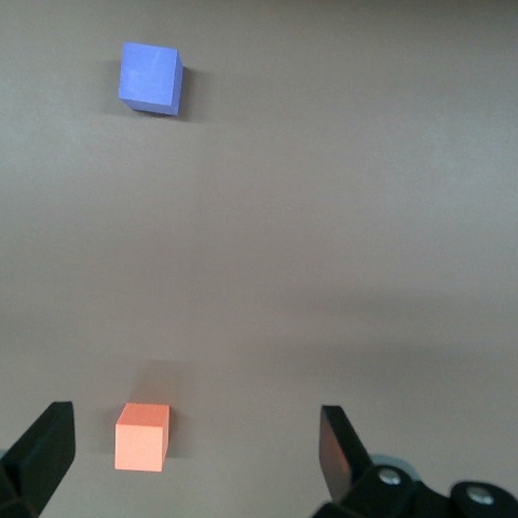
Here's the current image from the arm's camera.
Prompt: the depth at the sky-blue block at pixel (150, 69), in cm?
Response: 45.1

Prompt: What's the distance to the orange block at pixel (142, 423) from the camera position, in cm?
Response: 53.3

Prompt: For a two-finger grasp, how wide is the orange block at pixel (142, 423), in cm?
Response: 6.7

